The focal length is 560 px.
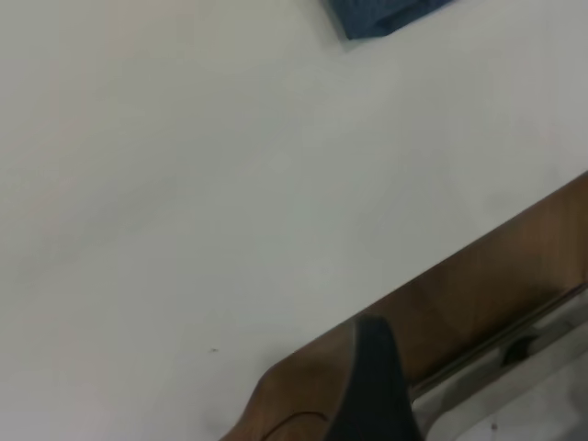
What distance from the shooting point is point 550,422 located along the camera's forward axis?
31.65 inches

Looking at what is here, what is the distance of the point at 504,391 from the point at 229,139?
0.599 meters

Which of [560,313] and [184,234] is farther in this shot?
[560,313]

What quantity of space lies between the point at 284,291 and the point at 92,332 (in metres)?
0.139

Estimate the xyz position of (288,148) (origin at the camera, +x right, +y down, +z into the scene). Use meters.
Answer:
(-0.010, -0.063, 0.446)

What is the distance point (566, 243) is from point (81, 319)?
4.145ft

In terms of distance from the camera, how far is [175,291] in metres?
0.414

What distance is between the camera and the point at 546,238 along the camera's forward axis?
1.386 metres

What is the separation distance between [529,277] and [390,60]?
1041mm

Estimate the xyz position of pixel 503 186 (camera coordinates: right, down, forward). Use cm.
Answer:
(16.0, -3.2, 44.9)

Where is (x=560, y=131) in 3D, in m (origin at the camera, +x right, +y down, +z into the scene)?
(0.212, -0.078, 0.463)

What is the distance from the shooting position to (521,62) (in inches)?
18.81

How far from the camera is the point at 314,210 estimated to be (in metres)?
0.435

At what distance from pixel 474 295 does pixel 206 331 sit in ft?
3.480

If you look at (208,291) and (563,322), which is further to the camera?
(563,322)

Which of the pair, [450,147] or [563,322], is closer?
[450,147]

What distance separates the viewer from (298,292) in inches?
16.43

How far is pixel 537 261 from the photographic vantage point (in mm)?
1371

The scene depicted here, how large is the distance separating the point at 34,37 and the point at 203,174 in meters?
0.174

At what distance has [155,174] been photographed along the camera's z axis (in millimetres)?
435

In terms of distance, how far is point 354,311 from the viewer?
0.415m
